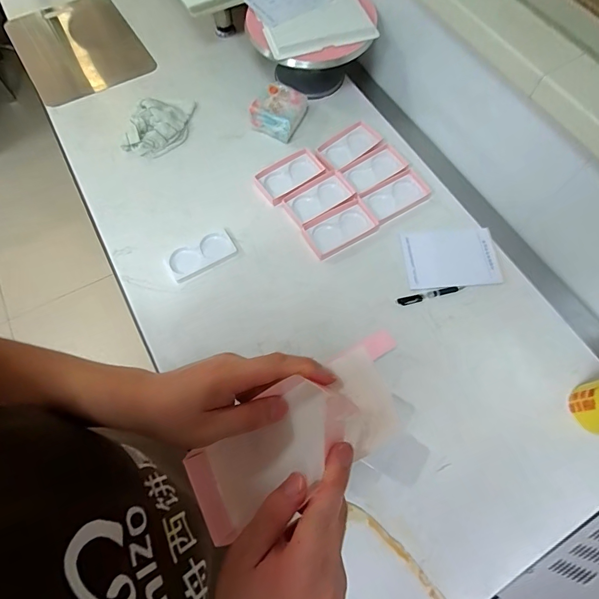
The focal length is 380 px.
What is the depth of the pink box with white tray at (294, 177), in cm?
84.2
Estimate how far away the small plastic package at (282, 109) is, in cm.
88.9
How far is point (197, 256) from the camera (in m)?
0.753
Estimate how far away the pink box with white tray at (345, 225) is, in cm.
79.5
